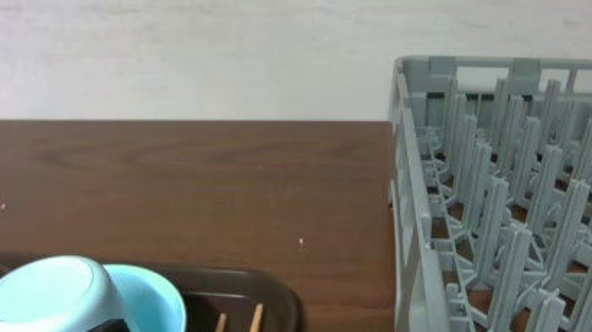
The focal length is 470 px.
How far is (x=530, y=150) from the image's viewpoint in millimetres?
397

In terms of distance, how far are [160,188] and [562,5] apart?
497 millimetres

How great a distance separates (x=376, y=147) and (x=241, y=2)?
0.231m

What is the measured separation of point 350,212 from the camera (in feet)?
1.413

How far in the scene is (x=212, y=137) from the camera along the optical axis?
1.931 ft

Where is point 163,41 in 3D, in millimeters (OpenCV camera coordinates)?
(-157, -150, 596)

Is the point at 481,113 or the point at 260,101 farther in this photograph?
the point at 260,101

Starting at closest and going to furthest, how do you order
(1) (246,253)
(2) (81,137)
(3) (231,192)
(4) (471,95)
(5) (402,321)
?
(5) (402,321), (1) (246,253), (3) (231,192), (4) (471,95), (2) (81,137)

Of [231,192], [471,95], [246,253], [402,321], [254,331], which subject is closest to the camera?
[402,321]

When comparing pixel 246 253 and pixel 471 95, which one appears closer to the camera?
pixel 246 253

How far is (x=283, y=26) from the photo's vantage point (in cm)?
57.3

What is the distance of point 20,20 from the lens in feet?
1.980

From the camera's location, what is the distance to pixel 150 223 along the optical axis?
434 mm

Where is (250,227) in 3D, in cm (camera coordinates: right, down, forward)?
(-3.9, 5.5, 42.1)

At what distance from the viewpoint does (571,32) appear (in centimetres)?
53.8

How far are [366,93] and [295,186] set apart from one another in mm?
188

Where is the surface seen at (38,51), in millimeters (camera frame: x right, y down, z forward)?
(-313, -140, 619)

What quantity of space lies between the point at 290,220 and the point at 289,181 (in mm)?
70

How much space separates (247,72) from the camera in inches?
23.71

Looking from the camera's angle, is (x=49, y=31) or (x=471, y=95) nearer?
(x=471, y=95)

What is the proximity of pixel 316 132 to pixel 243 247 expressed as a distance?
23.6cm

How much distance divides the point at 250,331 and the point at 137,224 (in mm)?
175

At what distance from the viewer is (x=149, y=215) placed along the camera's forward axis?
1.456 ft
